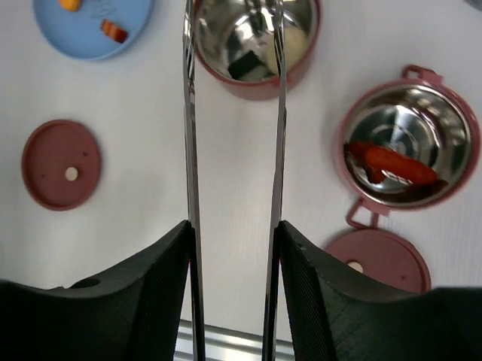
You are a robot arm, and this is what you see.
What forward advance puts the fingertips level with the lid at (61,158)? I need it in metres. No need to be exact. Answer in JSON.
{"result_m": 0.25}
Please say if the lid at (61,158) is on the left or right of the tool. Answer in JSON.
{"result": "left"}
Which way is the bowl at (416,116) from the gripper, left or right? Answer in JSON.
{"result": "right"}
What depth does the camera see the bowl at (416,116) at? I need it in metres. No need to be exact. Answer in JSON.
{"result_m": 0.36}
